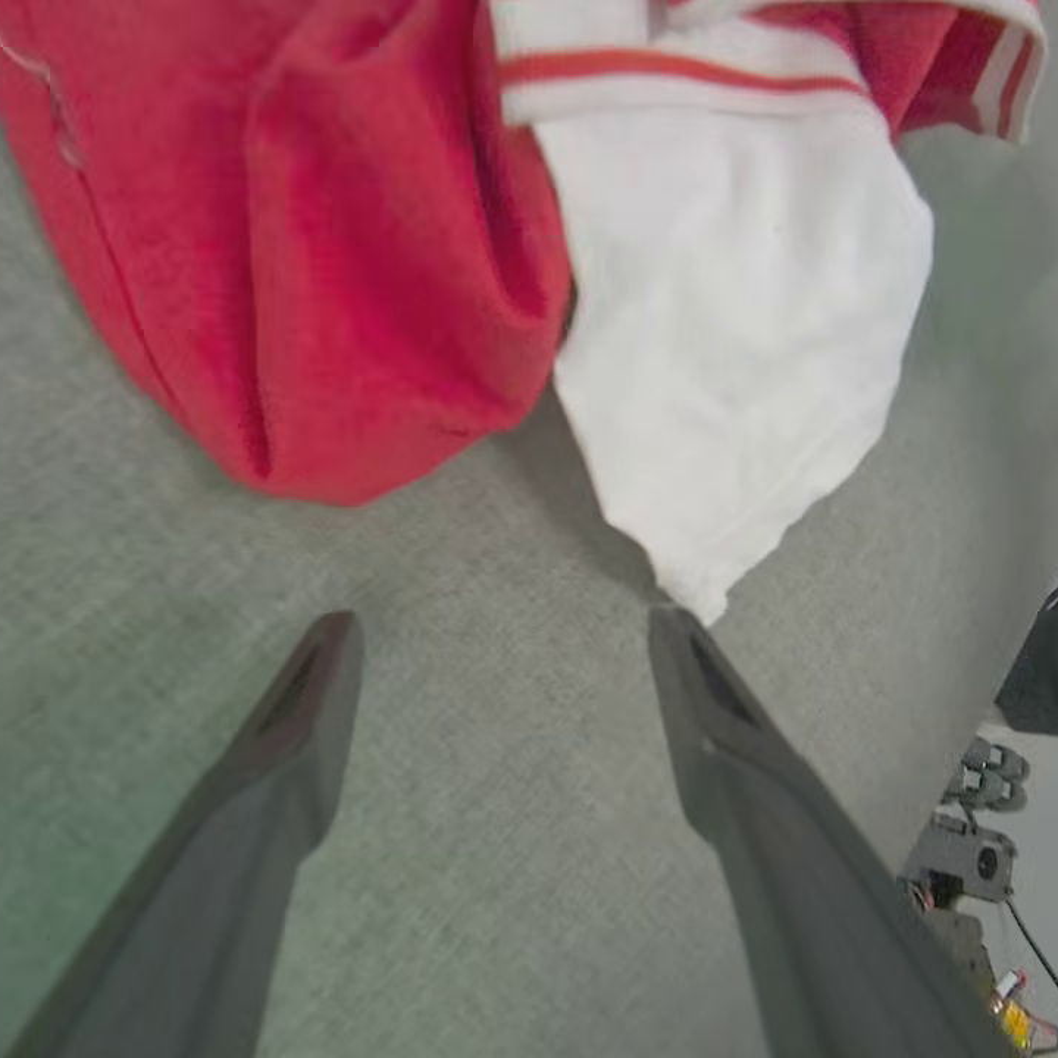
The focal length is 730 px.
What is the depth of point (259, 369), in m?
0.121
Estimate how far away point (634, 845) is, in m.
0.164
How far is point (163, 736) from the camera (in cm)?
12.1
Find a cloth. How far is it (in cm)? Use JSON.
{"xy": [294, 196], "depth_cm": 11.9}
